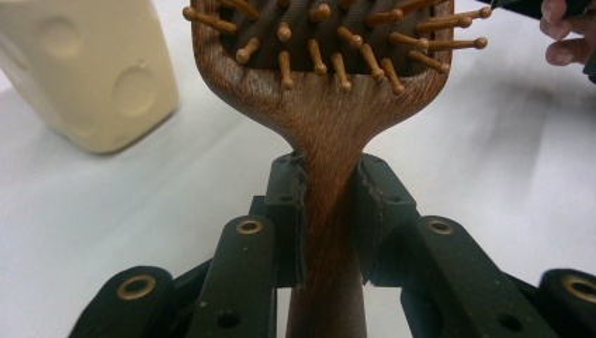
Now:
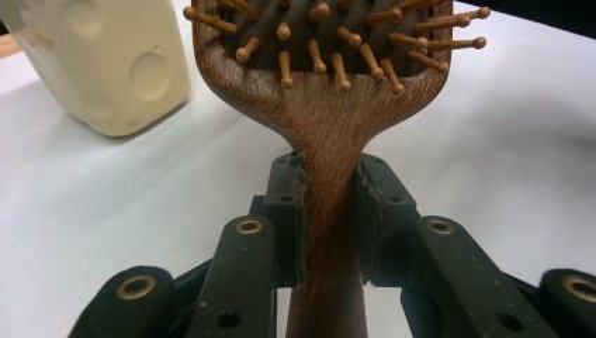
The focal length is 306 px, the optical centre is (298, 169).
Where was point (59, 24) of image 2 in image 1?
[35, 47]
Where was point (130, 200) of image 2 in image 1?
[118, 222]
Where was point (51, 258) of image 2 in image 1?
[38, 287]
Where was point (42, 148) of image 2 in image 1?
[24, 165]
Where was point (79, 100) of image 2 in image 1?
[61, 118]
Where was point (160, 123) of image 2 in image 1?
[148, 135]
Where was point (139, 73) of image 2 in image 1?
[124, 89]
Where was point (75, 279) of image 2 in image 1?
[64, 309]
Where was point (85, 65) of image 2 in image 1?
[65, 86]
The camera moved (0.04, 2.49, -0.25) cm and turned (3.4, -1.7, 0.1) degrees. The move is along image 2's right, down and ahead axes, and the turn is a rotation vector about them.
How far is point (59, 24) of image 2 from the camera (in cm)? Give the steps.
Match in image 1: (35, 47)
Lens distortion: small
Without the rotation = (35, 47) rotated by (-3.4, 1.7, -0.1) degrees = (55, 71)
Shift in y = 71 - 24 = 47 px
Pixels from centre = 71 - 169 = -98 px
Depth = (focal length × move down - pixels from centre × move ahead) / shift = (306 × 2.49 - (-98) × (-0.25)) / 47 = (761.94 - 24.5) / 47 = 737.44 / 47 = 15.7 cm
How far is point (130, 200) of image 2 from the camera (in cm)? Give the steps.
Match in image 1: (118, 222)
Lens distortion: small
Without the rotation = (118, 222) rotated by (-3.4, 1.7, -0.1) degrees = (128, 240)
Shift in y = 240 - 200 = 40 px
Pixels from centre = 240 - 169 = 71 px
Depth = (focal length × move down - pixels from centre × move ahead) / shift = (306 × 2.49 - 71 × (-0.25)) / 40 = (761.94 - (-17.75)) / 40 = 779.69 / 40 = 19.5 cm
